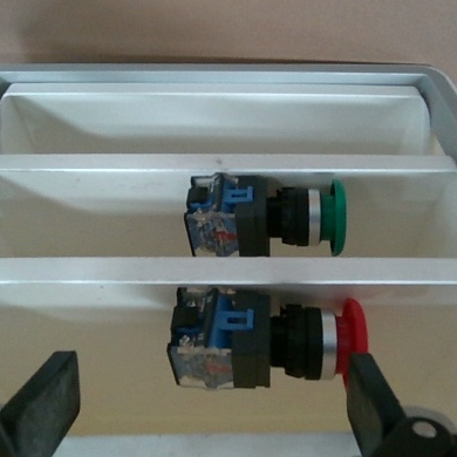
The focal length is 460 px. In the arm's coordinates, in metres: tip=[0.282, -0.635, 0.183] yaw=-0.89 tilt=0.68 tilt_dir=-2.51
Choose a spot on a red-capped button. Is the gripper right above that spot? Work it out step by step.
Red-capped button: pixel (268, 336)
Spot straight below the gripper: (217, 329)
Error right in the image ≈ 0.021 m
Error up in the image ≈ -0.003 m
Image right, in the arm's axes = (cos(yaw), sin(yaw)) = (cos(-0.89), sin(-0.89)) = (0.629, -0.777)
Image up, in the arm's axes = (-sin(yaw), cos(yaw)) = (0.777, 0.629)
Move = error right × image right + error up × image up = 0.021 × (0.629, -0.777) + (-0.003) × (0.777, 0.629) = (0.011, -0.018) m
Goal = tip + move = (0.282, -0.635) + (0.011, -0.018) = (0.293, -0.653) m
Distance to move = √(0.011² + (-0.018)²) = 0.021 m
Lined up (within 0.02 m)? 0.021 ≥ 0.02, so no
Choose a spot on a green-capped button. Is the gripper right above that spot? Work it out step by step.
Green-capped button: pixel (268, 216)
Spot straight below the gripper: (217, 329)
Error right in the image ≈ 0.022 m
Error up in the image ≈ 0.002 m
Image right, in the arm's axes = (cos(yaw), sin(yaw)) = (cos(-0.89), sin(-0.89)) = (0.629, -0.777)
Image up, in the arm's axes = (-sin(yaw), cos(yaw)) = (0.777, 0.629)
Move = error right × image right + error up × image up = 0.022 × (0.629, -0.777) + 0.002 × (0.777, 0.629) = (0.015, -0.016) m
Goal = tip + move = (0.282, -0.635) + (0.015, -0.016) = (0.297, -0.651) m
Distance to move = √(0.015² + (-0.016)²) = 0.022 m
Lined up (within 0.02 m)? 0.022 ≥ 0.02, so no
